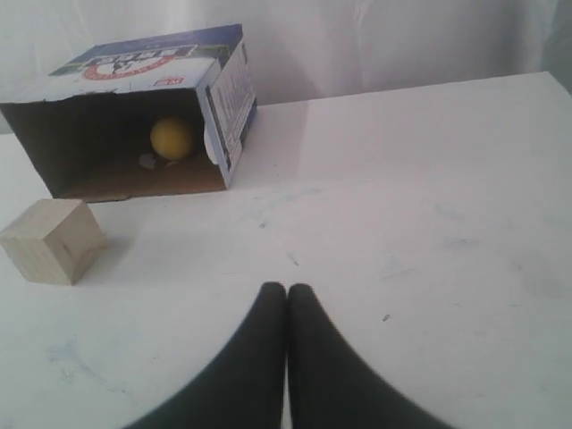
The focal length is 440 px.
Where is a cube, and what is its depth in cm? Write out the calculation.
Position in the image: (52, 239)
Endpoints: (28, 208), (83, 274)
Span in pixels = sqrt((83 - 28)^2 + (274 - 208)^2) = 86 px
Actual span: about 8.7 cm
Distance from the camera = focal length * actual span / span in pixels = 440 * 8.7 / 86 = 44.5 cm
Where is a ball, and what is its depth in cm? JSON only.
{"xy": [172, 138], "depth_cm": 60.1}
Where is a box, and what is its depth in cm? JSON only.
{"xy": [142, 62], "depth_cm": 56.0}
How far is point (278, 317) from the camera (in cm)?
9.4
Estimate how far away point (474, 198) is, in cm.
45.8
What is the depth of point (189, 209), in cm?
52.3
